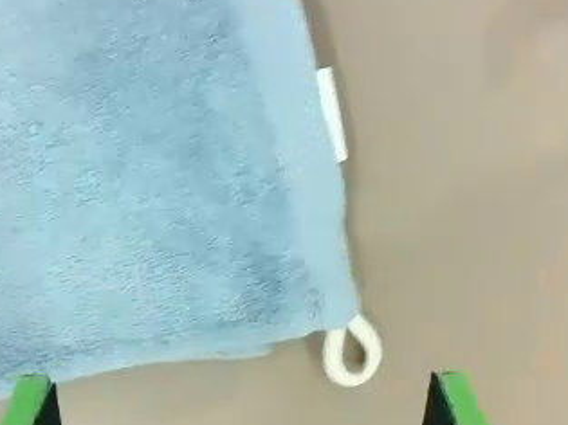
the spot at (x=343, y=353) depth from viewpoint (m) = 0.239
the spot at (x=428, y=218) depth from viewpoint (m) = 0.218
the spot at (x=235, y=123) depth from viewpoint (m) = 0.204
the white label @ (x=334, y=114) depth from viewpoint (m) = 0.203
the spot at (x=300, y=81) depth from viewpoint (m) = 0.199
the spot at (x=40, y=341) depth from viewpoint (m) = 0.235
